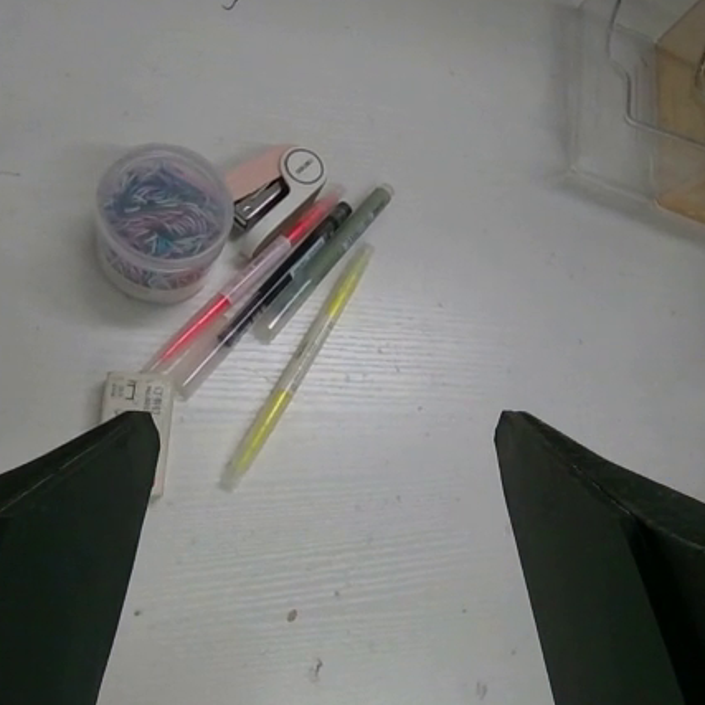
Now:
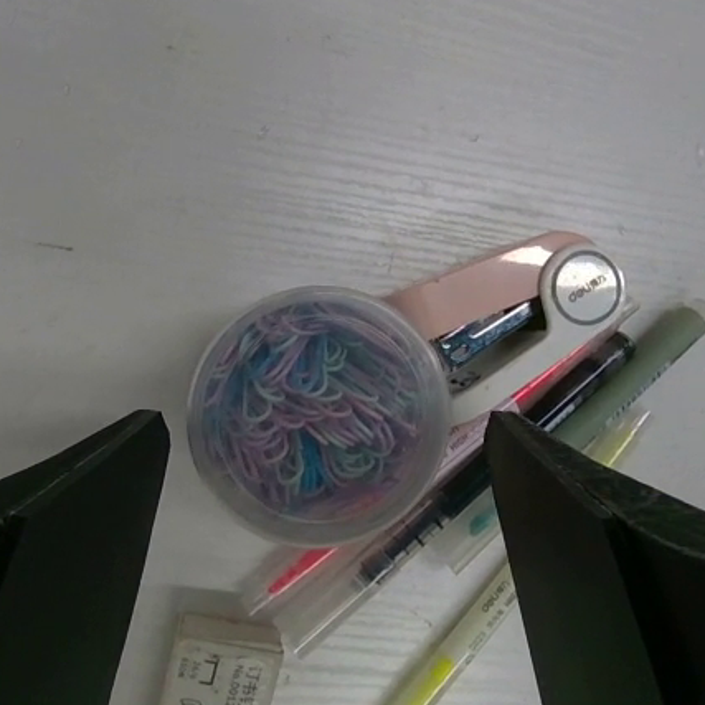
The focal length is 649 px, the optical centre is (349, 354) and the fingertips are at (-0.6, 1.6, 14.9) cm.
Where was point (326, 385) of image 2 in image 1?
[169, 198]
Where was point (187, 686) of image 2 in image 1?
[117, 401]
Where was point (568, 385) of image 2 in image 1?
[319, 229]
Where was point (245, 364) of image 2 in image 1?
[125, 189]
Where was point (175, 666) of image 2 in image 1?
[109, 389]
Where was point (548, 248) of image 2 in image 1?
[282, 149]
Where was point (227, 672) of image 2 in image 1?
[141, 391]
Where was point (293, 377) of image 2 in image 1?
[151, 194]
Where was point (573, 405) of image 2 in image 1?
[322, 238]
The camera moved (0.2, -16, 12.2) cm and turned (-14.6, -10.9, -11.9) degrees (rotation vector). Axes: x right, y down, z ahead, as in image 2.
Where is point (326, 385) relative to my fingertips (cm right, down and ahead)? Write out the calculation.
Same point in image 1: (169, 198)
Lens distortion: small
Corrected for the turn = (169, 198) rotated by (14.6, 10.9, 11.9) degrees = (341, -9)
Disparity in y = -9 - 385 = -394 px
Pixels from centre = -9 - 354 = -363 px
Depth = (focal length × move down - pixels from centre × move ahead) / disparity = (649 × (-16) - (-363) × 12.2) / (-394) = (-10384 - (-4428.6)) / (-394) = -5955.4 / (-394) = 15.1 cm
Right of the camera = (x - centre x) × depth / focal length = (326 - 349) × 15.1 / 649 = -0.5 cm
Down from the camera = (y - centre y) × depth / focal length = (385 - 354) × 15.1 / 649 = 0.7 cm
From the fingertips = (right, down, depth) - fingertips = (-0.5, 0.7, 15.1) - (-0.6, 1.6, 14.9) = (0.1, -0.9, 0.2) cm
Between the fingers? maybe
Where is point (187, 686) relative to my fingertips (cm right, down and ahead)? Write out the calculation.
Same point in image 1: (117, 401)
Lens distortion: small
Corrected for the turn = (117, 401) rotated by (14.6, 10.9, 11.9) degrees = (258, 201)
Disparity in y = 201 - 686 = -485 px
Pixels from centre = 201 - 354 = -153 px
Depth = (focal length × move down - pixels from centre × move ahead) / disparity = (649 × (-16) - (-153) × 12.2) / (-485) = (-10384 - (-1866.6)) / (-485) = -8517.4 / (-485) = 17.6 cm
Right of the camera = (x - centre x) × depth / focal length = (187 - 349) × 17.6 / 649 = -4.4 cm
Down from the camera = (y - centre y) × depth / focal length = (686 - 354) × 17.6 / 649 = 9.0 cm
From the fingertips = (right, down, depth) - fingertips = (-4.4, 9.0, 17.6) - (-0.6, 1.6, 14.9) = (-3.8, 7.4, 2.7) cm
Between the fingers? no
